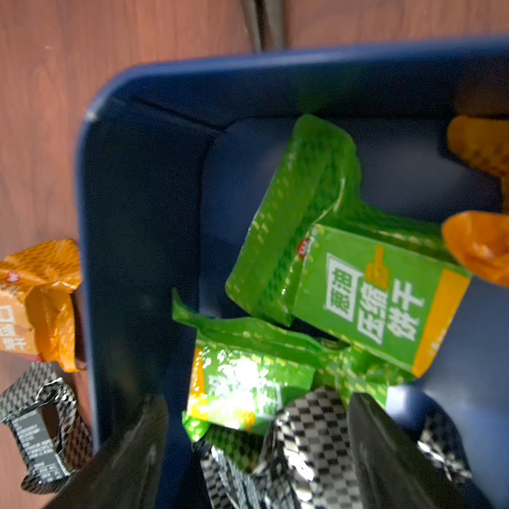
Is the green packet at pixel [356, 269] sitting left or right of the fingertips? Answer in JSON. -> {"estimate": "right"}
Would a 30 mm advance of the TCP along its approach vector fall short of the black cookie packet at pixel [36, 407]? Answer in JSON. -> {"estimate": true}
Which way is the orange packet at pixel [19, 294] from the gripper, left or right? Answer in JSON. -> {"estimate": "left"}
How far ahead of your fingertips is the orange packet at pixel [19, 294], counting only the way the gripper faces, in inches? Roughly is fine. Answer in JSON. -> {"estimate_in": 2}
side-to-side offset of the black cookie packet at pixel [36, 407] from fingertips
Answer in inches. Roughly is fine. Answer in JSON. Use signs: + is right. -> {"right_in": -5}
